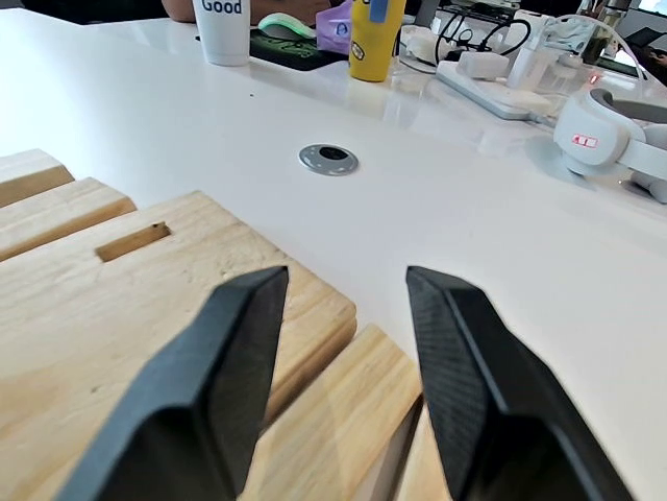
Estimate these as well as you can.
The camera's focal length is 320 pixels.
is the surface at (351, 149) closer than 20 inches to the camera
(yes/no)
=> Yes
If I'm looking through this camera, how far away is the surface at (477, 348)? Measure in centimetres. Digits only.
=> 6.1
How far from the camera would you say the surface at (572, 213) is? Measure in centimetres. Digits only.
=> 29.6
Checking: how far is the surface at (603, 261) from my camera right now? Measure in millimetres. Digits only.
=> 248
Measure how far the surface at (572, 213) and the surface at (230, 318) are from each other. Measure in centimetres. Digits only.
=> 33.7
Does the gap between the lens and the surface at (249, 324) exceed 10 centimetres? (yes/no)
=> No
